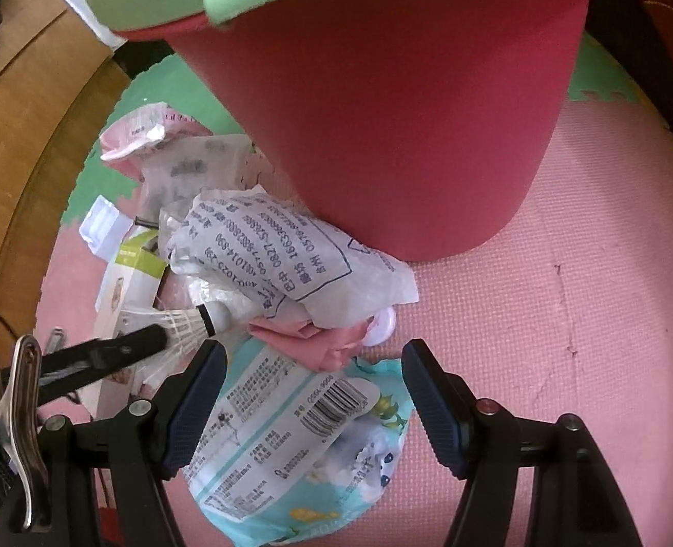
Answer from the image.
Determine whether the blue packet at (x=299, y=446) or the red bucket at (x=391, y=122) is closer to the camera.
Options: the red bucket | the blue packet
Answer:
the red bucket
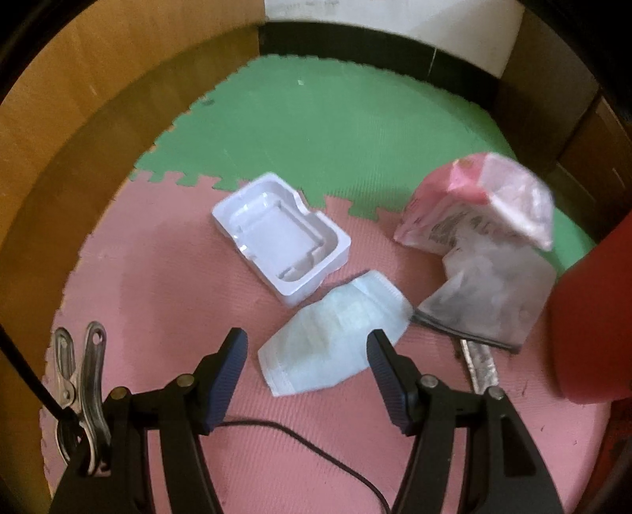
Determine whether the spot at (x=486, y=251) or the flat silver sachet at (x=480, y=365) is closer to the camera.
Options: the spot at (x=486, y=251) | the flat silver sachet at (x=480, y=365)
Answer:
the spot at (x=486, y=251)
